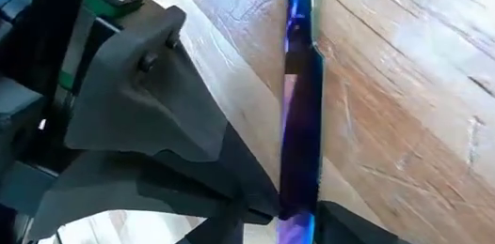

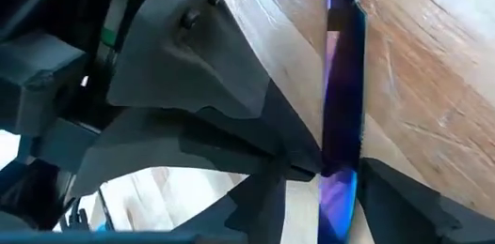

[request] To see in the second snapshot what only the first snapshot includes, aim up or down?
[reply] Up.
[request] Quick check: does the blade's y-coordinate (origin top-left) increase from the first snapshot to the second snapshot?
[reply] No.
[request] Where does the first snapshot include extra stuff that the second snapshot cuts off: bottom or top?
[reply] Top.
